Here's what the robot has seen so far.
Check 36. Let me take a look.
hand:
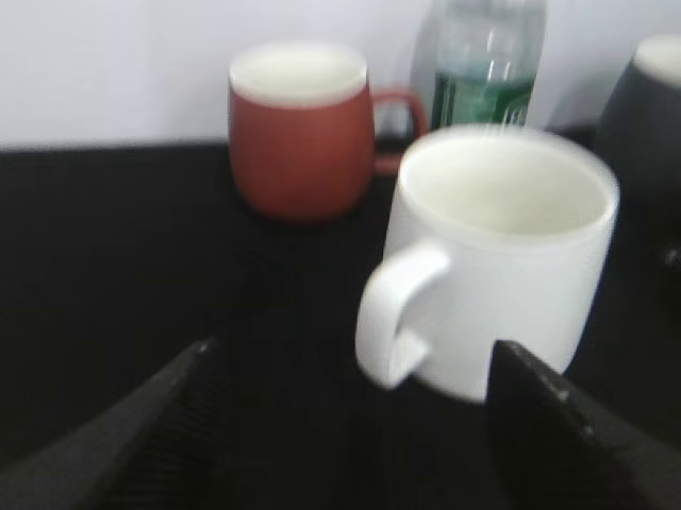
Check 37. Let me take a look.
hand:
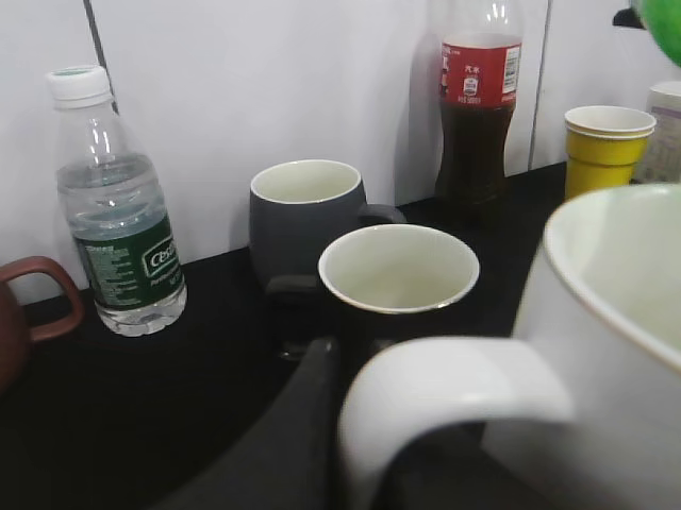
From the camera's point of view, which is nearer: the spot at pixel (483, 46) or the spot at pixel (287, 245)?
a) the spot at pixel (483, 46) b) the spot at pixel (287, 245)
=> b
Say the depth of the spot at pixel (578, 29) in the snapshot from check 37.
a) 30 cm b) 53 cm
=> b
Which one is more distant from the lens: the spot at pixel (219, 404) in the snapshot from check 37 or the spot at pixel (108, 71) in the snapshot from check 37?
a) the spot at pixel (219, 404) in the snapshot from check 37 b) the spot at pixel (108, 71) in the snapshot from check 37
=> b
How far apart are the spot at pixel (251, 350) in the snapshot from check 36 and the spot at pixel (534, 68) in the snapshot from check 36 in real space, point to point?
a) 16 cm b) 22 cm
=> b
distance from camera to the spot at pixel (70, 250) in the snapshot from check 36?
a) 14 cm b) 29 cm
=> b
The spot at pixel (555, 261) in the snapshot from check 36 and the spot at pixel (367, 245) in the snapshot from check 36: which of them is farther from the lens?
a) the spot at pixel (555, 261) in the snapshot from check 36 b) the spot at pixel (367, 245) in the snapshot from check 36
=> b
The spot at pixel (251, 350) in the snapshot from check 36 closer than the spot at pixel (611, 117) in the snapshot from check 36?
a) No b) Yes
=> b
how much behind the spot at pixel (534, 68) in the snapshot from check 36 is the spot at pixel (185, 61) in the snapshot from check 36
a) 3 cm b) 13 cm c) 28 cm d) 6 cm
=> d
